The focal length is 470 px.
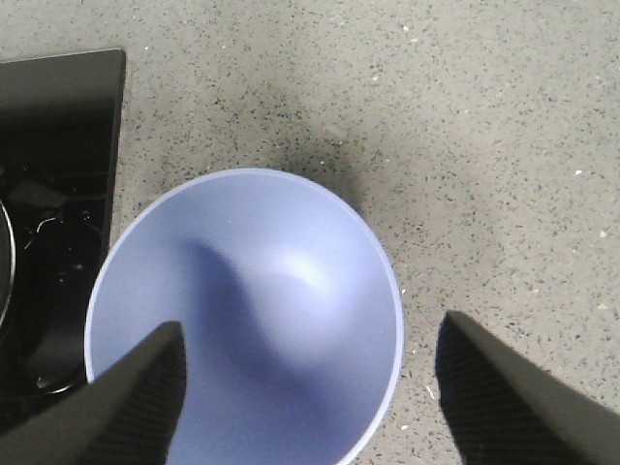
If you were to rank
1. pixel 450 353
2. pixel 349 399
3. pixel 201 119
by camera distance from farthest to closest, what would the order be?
1. pixel 201 119
2. pixel 349 399
3. pixel 450 353

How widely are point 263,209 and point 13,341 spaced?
19.2cm

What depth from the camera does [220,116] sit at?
1.082ft

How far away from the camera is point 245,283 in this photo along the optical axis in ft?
0.932

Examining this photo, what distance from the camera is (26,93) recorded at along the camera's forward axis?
35.6 cm

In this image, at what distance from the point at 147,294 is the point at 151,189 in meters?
0.093

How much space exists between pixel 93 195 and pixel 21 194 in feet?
0.180

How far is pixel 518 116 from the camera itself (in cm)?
29.5

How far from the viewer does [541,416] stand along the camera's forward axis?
0.071 m

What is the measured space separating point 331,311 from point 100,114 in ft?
0.716

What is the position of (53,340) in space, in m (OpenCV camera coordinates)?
(-0.164, 0.075, 0.302)

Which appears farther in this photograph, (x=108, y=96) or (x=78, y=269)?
(x=108, y=96)

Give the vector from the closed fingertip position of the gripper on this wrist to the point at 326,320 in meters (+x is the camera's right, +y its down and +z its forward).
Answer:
(0.007, 0.024, 0.153)

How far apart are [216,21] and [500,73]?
0.666 feet

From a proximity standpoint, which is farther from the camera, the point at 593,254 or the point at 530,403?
the point at 593,254

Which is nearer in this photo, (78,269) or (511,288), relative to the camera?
(511,288)

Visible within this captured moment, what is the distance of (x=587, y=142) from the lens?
28.5cm

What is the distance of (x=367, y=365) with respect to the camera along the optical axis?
22.9 cm

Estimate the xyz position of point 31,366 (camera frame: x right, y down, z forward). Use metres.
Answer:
(-0.177, 0.091, 0.300)

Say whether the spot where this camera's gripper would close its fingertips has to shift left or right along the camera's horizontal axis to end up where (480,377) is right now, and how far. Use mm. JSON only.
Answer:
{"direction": "right", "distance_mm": 31}

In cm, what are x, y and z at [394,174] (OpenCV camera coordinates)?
(5.1, -3.0, 29.8)

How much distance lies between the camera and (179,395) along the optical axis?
0.106 metres

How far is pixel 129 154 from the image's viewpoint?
0.334 meters

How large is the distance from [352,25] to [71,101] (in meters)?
0.209

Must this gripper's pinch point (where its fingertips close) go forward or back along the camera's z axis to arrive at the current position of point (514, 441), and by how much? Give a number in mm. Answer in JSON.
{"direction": "back", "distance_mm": 39}

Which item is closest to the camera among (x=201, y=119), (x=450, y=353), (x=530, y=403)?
(x=530, y=403)

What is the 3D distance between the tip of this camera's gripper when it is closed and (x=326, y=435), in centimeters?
12.0
